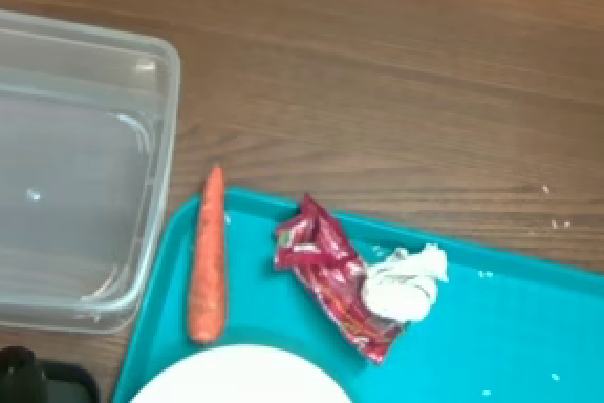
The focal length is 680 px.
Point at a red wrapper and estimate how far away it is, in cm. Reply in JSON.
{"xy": [317, 255], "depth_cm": 51.0}
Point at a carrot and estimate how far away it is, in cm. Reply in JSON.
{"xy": [206, 309], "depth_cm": 47.9}
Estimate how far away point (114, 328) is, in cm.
48.2
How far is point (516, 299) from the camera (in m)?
0.566
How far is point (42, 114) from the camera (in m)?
0.527
